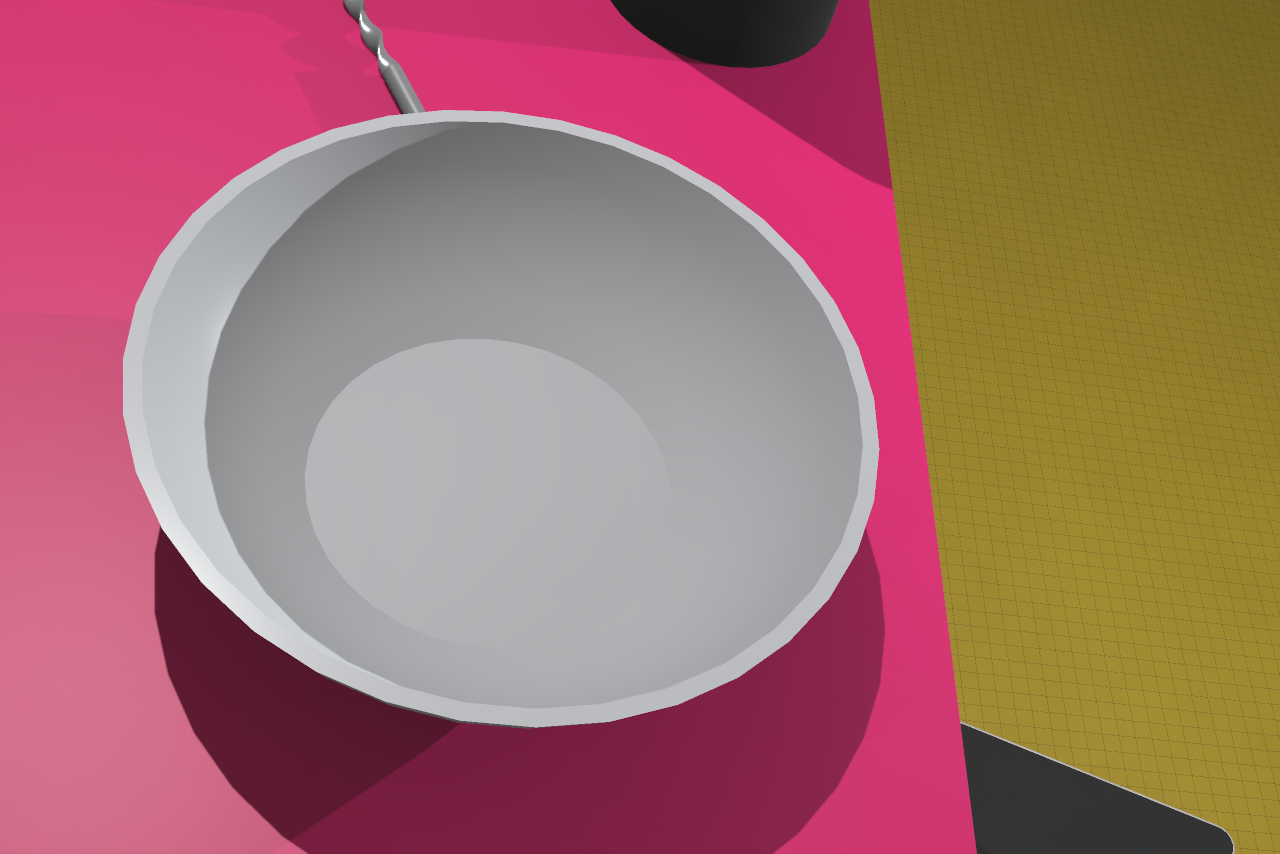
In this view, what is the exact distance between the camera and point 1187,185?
1.014m

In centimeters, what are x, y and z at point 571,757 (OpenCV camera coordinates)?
(-1.2, 5.7, 27.8)

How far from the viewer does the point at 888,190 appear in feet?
1.233

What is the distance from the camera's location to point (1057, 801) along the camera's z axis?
734 mm

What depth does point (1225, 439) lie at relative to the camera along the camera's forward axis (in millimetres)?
896

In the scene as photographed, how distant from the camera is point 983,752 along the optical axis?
74.1cm

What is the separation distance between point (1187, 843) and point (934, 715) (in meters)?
0.498

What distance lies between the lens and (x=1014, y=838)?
719 mm

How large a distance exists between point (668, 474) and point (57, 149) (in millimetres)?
143

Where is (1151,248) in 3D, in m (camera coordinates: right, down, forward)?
(0.307, -0.107, 0.974)

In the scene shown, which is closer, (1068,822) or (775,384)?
(775,384)

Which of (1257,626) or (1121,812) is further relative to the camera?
(1257,626)

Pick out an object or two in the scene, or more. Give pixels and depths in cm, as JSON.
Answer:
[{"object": "bowl", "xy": [500, 418], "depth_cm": 31.1}]

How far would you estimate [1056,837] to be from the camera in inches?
28.48

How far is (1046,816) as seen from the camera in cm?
72.8

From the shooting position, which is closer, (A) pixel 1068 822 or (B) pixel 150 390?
(B) pixel 150 390

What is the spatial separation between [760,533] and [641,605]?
0.025 m

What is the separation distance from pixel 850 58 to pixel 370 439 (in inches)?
6.68
